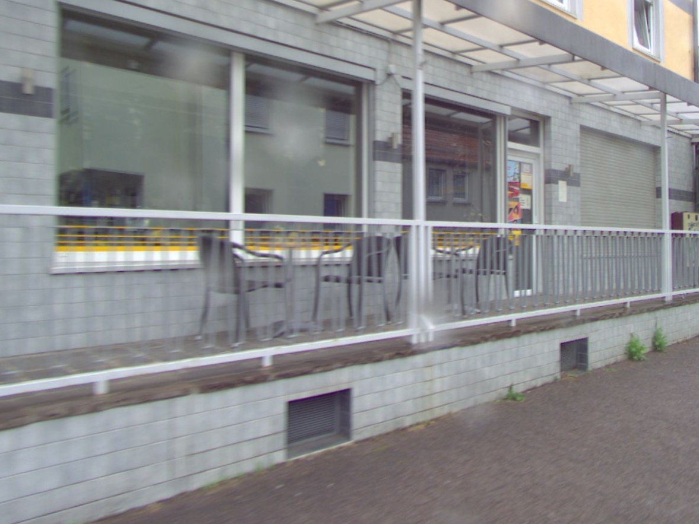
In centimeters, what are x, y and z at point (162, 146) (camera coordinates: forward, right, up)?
(981, -312, 187)

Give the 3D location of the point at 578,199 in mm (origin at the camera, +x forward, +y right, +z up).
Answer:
(8892, 3488, 918)

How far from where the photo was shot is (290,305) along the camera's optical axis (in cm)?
550

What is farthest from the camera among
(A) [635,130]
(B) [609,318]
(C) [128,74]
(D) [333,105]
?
(A) [635,130]

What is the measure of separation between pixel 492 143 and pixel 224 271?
447 centimetres

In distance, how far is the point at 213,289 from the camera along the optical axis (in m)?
4.72

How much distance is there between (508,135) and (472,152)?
1379 millimetres

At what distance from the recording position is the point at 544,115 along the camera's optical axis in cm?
854

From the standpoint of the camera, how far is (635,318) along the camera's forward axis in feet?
22.6

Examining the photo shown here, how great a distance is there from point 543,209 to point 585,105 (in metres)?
1.87

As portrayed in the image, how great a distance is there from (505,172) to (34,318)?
232 inches

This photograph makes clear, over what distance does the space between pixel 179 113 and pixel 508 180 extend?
4631 millimetres

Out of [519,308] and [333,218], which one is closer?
[333,218]

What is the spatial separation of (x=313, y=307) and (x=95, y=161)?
17.8ft

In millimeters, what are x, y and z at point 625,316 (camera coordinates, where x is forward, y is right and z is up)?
(6688, 3136, -583)

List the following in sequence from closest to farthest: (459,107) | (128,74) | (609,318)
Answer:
(609,318), (128,74), (459,107)

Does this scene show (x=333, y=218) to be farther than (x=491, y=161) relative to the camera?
No

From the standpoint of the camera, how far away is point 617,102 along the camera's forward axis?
965 cm

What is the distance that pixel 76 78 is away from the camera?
21.3 ft

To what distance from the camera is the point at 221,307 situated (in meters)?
5.01

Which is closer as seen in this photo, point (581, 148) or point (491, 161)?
point (491, 161)

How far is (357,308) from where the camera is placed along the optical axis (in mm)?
6015

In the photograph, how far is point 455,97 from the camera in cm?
698
